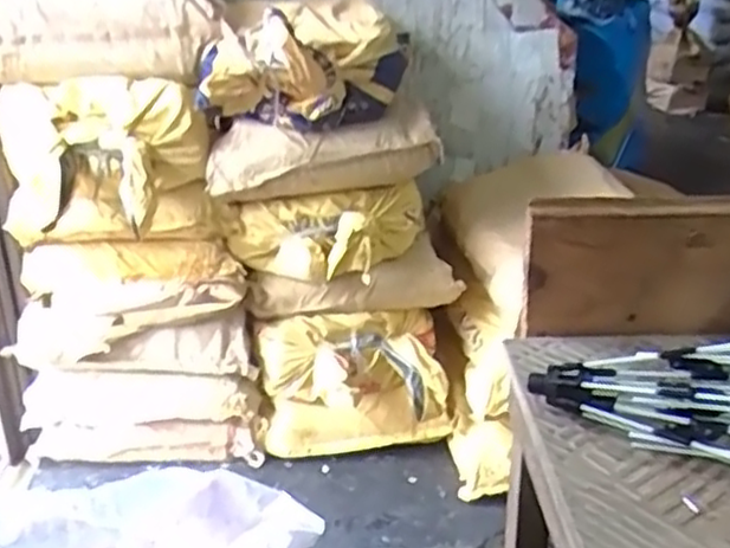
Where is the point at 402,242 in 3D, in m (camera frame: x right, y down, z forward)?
(0.082, -0.068, 1.753)

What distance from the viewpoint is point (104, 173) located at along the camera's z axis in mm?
1533

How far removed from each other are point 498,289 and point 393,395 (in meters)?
0.33

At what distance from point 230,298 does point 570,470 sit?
126.7 cm

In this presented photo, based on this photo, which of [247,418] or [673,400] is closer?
[673,400]

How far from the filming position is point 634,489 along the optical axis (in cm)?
42.0

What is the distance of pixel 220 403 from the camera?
1721 millimetres

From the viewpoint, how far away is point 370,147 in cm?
160.2

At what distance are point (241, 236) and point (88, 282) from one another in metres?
0.32

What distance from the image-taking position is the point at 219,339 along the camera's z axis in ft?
5.52

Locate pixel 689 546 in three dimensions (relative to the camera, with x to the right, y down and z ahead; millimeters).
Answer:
(154, 129, 382)

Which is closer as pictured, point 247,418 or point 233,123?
point 233,123

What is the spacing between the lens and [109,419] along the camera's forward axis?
68.59 inches

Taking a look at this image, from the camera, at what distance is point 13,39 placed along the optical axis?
149.1 centimetres

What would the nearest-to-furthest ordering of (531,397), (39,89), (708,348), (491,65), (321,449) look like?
(708,348) < (531,397) < (39,89) < (321,449) < (491,65)

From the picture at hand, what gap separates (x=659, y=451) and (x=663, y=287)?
0.486ft

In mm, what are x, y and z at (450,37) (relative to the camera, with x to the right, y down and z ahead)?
(217, -601, 2071)

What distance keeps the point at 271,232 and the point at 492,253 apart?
1.631 ft

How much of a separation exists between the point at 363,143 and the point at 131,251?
0.52m

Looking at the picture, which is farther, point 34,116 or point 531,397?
point 34,116

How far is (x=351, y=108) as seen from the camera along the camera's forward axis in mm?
1567

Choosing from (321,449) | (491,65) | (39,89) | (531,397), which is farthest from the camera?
(491,65)

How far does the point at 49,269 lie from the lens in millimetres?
1666
